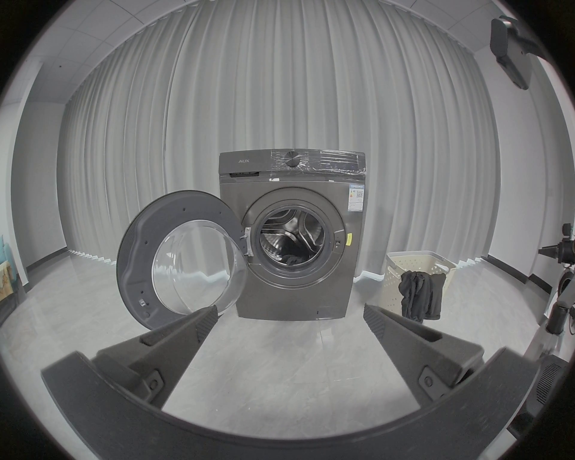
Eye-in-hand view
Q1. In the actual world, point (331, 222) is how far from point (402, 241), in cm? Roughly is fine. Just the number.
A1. 87

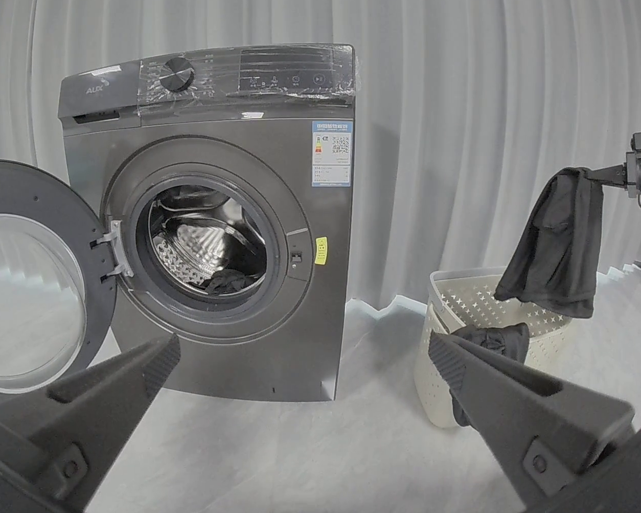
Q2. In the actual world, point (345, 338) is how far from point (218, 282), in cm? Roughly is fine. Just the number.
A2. 53

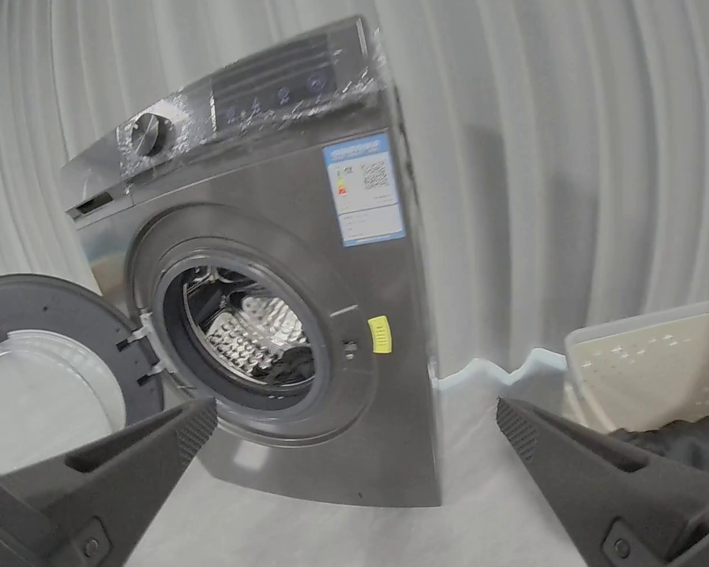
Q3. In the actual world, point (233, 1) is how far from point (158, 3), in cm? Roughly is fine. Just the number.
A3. 27

